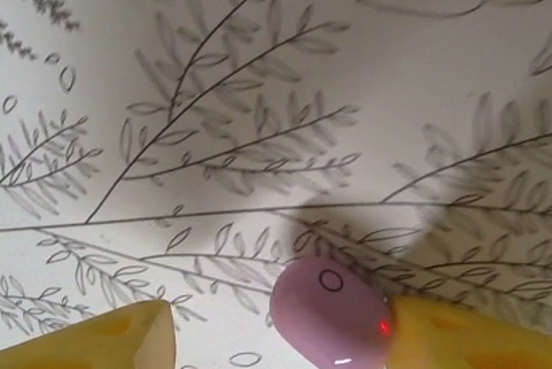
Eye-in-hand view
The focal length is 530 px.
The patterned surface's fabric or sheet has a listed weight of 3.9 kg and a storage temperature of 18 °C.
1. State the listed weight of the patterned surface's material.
3.9 kg
2. Move the end effector until it points at the spot located at <331, 320> — how far in each direction, sideways and vertical? Give it in cm. Number only. Count right and down as positive.
[0.8, -0.6]
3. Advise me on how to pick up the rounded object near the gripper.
Grip its sides gently, as its smooth curved surface may slip.
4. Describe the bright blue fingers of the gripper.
The fingers are yellow, not blue.
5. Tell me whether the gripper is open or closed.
The gripper is open, with a gap between its two fingers.
